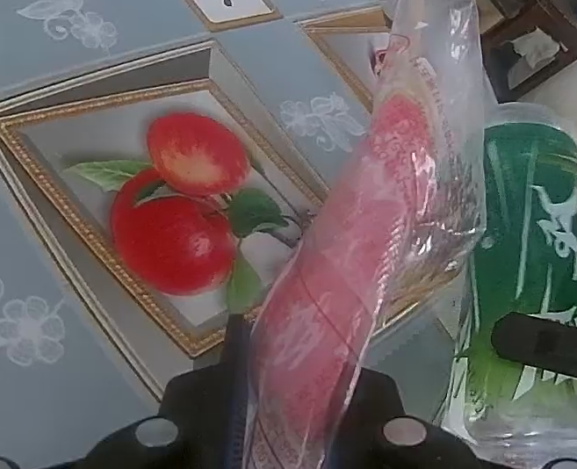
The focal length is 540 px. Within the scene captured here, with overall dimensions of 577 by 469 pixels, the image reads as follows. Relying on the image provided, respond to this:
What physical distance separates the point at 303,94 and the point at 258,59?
0.102ft

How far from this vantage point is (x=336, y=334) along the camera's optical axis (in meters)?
0.090

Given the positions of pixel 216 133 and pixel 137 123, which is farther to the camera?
pixel 216 133

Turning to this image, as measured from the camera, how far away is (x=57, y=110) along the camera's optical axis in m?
0.185

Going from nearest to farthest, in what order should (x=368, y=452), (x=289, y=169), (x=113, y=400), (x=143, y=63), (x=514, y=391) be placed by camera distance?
(x=368, y=452) < (x=113, y=400) < (x=514, y=391) < (x=143, y=63) < (x=289, y=169)

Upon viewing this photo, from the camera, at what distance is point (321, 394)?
8.8 centimetres

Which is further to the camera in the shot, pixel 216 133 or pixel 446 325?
pixel 446 325

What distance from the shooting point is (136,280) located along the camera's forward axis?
17.7 cm

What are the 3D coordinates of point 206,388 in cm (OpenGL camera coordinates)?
(-1.4, -2.7, -9.0)

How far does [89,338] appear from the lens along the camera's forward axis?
158 millimetres

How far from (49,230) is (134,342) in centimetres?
4.6

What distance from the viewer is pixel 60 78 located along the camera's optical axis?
19.1 centimetres

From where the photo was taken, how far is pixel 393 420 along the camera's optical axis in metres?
0.084

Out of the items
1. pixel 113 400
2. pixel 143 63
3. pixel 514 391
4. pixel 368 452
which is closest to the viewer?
pixel 368 452

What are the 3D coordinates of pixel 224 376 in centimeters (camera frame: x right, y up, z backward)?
(-1.1, -2.5, -9.3)

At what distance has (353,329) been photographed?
91mm

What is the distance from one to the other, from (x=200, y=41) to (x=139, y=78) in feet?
0.166

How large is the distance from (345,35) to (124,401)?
0.281 m

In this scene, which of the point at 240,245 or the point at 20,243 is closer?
the point at 20,243

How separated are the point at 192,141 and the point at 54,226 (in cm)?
7.5

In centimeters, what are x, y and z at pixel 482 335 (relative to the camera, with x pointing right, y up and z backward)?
(7.7, -4.1, -20.3)

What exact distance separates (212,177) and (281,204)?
0.112 feet

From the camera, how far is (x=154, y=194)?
0.198m
